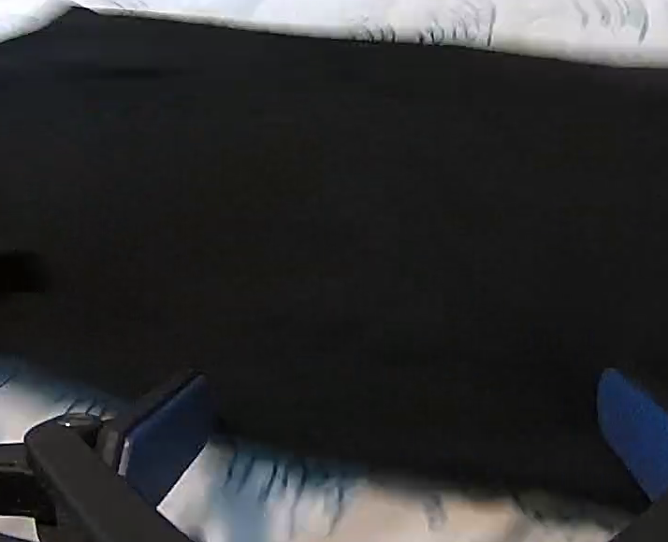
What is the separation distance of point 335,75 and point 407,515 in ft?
0.52

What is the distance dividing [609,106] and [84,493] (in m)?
0.17

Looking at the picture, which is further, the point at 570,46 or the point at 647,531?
the point at 570,46

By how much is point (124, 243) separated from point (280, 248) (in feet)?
0.17

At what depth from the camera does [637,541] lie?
6.3 centimetres

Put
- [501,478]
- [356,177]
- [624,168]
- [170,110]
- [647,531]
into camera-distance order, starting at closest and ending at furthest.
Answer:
[647,531]
[501,478]
[624,168]
[356,177]
[170,110]

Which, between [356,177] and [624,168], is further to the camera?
[356,177]

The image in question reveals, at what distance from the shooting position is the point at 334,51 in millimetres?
245

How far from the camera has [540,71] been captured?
8.05 inches

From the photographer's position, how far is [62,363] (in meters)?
0.17

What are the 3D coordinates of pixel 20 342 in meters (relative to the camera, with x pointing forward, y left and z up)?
(0.181, 0.088, -0.021)

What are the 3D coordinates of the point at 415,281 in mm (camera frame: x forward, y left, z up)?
(153, -18, -2)

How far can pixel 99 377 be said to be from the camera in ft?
0.54

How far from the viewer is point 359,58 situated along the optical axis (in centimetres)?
23.9

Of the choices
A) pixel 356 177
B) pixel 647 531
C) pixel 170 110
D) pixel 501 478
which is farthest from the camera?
pixel 170 110

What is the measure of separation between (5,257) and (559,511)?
0.552ft

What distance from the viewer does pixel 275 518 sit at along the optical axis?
139 millimetres

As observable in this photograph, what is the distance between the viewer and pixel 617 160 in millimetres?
157

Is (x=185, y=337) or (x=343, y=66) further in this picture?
(x=343, y=66)

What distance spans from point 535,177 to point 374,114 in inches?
2.73

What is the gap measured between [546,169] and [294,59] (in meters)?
0.12

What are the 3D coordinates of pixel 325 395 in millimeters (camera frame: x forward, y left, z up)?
(142, 2, -26)

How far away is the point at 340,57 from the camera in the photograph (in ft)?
0.79
